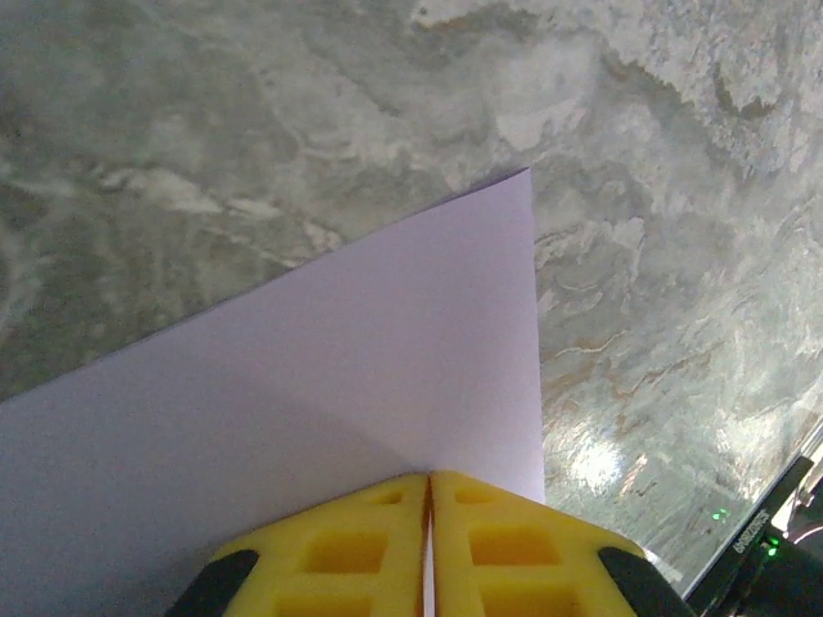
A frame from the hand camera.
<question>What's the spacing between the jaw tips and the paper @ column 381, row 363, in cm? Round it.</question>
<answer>3</answer>
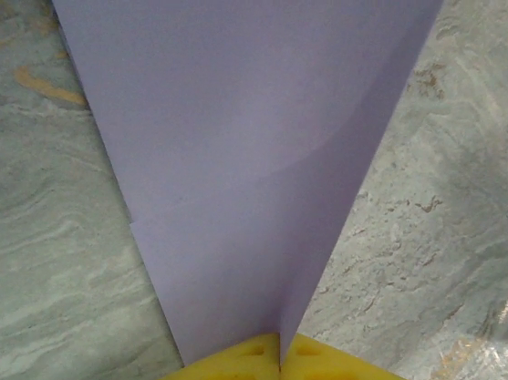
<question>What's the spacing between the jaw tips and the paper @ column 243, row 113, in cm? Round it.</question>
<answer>6</answer>
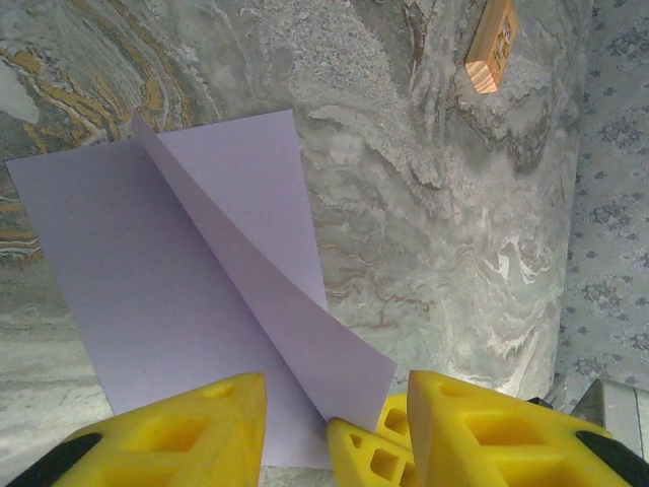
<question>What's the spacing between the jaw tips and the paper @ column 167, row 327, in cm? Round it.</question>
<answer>7</answer>
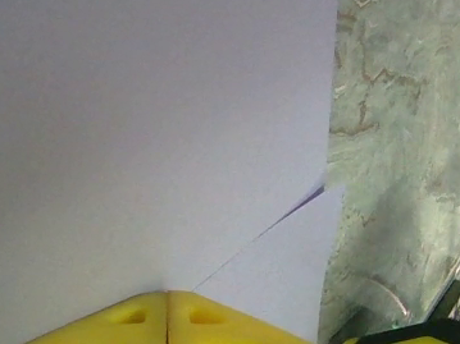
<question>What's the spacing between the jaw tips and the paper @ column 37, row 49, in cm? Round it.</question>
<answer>6</answer>
